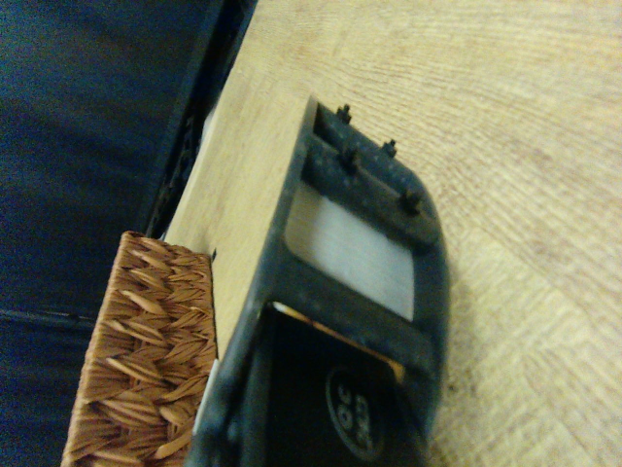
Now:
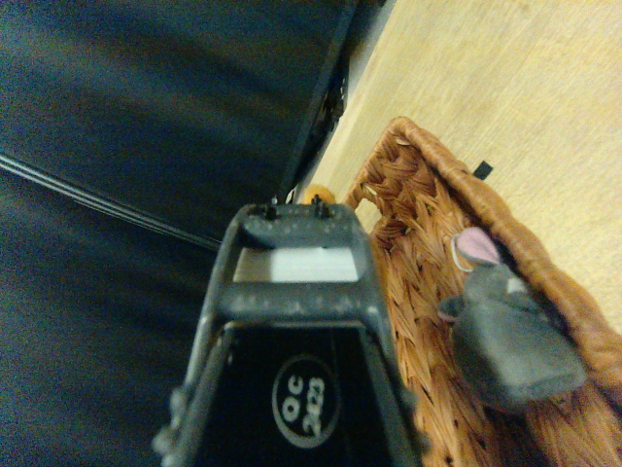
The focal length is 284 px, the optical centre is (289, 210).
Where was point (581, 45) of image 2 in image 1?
[245, 187]
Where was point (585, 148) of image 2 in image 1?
[234, 255]
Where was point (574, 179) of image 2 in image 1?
[229, 274]
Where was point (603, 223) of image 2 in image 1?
[229, 304]
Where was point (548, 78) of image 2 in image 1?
[235, 203]
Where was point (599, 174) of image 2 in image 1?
[233, 273]
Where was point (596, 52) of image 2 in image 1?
[247, 194]
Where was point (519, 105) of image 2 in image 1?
[227, 217]
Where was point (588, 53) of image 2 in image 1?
[245, 194]
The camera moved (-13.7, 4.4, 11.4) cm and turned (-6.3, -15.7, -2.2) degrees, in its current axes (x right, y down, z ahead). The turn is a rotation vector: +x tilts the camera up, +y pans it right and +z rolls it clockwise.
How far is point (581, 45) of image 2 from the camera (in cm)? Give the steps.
In image 1: (245, 187)
Lens distortion: too large to triangulate
Estimated depth ≈ 15.9 cm
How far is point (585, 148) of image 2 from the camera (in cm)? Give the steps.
In image 1: (234, 255)
Lens distortion: too large to triangulate
Estimated depth ≈ 14.7 cm
